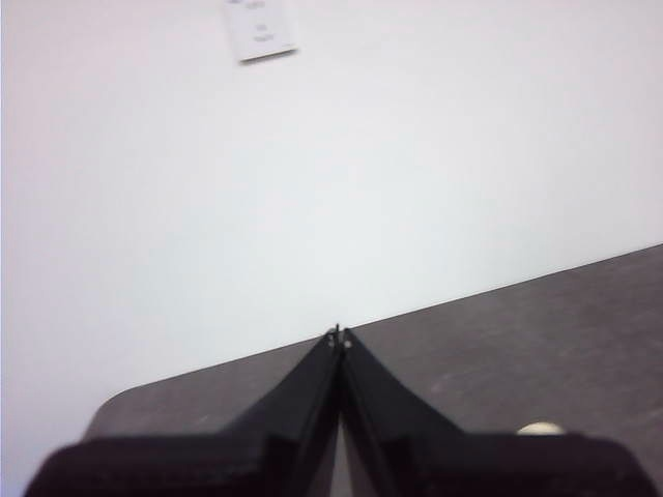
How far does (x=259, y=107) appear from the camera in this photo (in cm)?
71.2

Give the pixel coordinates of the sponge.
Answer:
(539,427)

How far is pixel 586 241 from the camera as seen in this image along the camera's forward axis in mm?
859

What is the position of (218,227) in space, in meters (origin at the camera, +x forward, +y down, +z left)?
(0.744, -0.035, 0.192)

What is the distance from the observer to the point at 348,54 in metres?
0.713

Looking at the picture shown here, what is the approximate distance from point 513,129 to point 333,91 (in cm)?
30.5

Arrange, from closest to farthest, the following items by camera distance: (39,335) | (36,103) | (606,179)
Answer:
(36,103)
(39,335)
(606,179)

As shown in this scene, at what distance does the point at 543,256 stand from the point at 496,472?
34.37 inches

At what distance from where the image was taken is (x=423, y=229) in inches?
31.43

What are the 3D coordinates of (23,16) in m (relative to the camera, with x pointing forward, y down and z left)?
(0.641, -0.320, 0.433)

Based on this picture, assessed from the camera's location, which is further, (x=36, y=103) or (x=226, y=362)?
(x=226, y=362)

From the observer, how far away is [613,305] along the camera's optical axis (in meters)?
0.725

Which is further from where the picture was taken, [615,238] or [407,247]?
[615,238]

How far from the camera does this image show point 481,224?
2.672ft

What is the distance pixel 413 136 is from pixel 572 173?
294 mm

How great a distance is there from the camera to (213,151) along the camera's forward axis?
2.352 feet

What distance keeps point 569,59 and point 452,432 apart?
0.843 m

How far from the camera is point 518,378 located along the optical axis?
0.616 m
